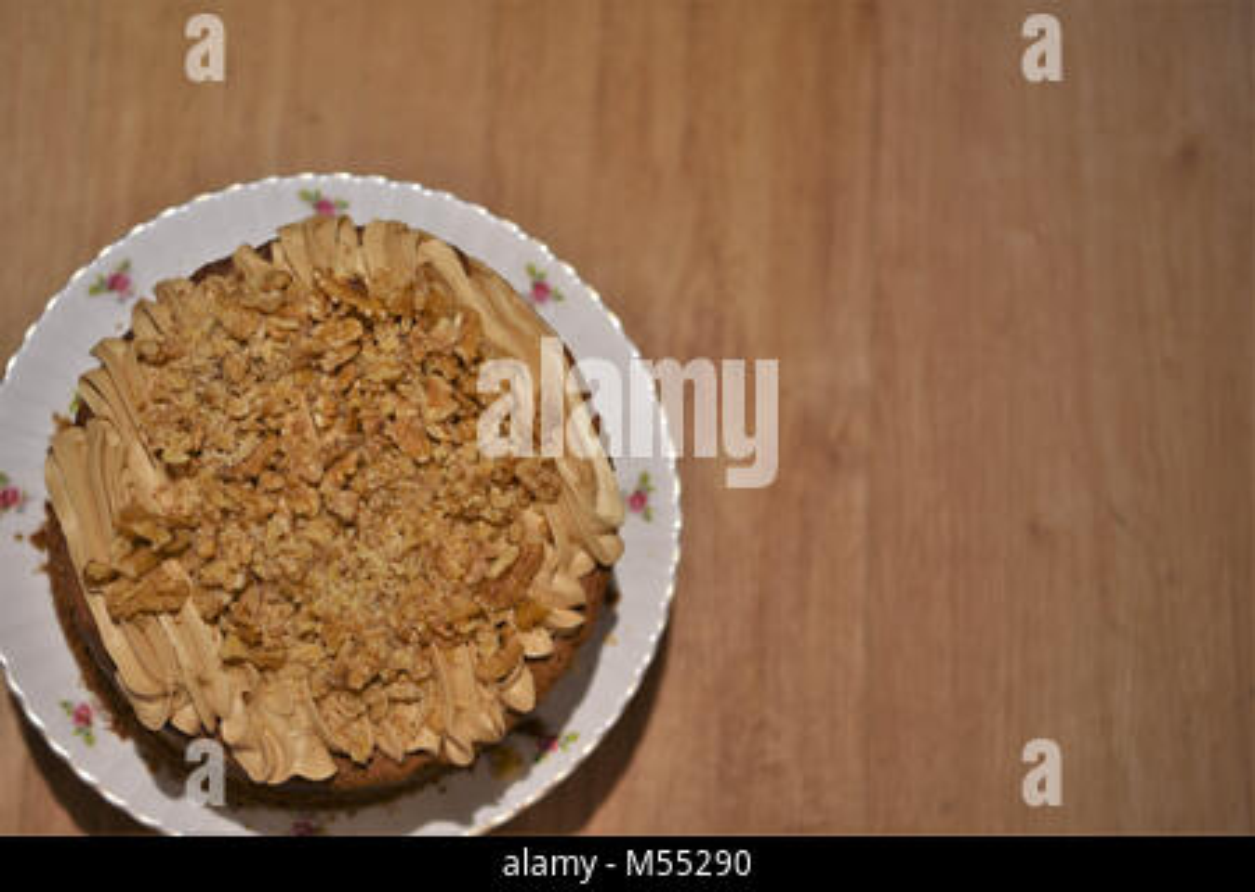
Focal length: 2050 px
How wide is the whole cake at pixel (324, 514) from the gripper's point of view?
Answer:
about 20.0 centimeters
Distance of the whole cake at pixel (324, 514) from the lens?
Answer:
about 71.9 centimeters
